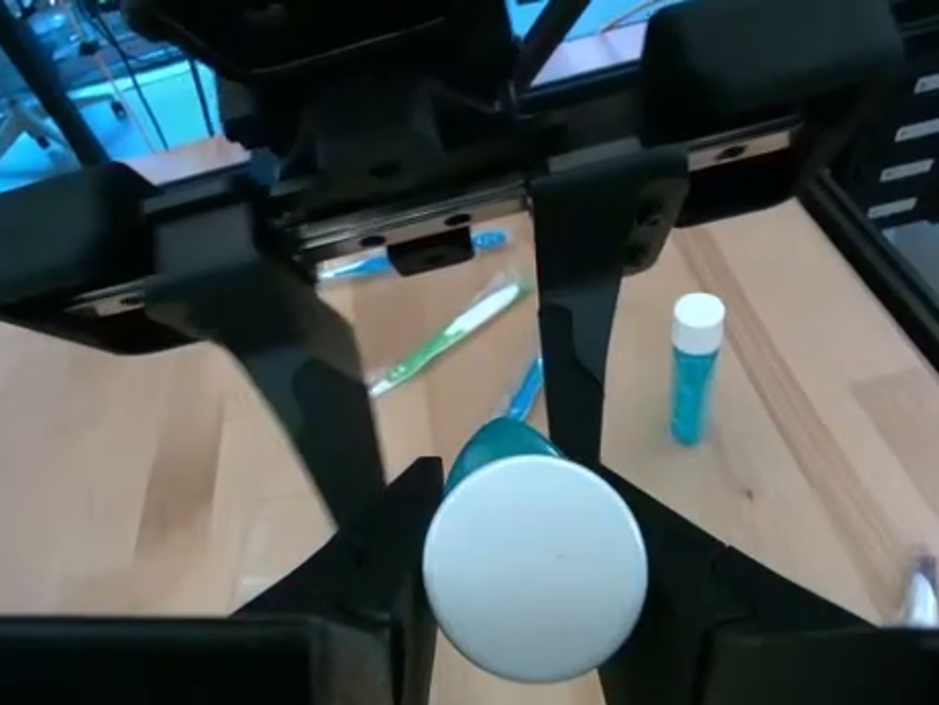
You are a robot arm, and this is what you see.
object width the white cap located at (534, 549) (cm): 2.3
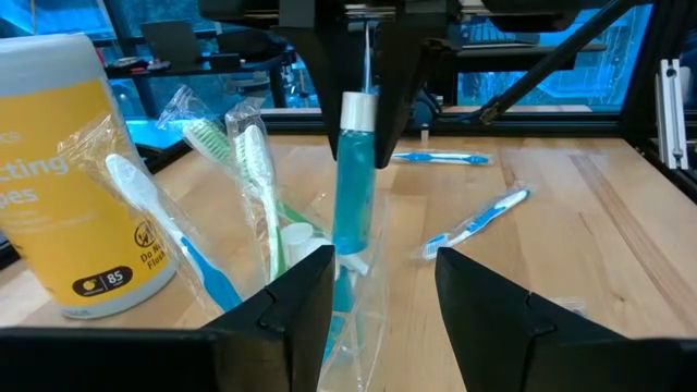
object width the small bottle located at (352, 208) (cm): 2.1
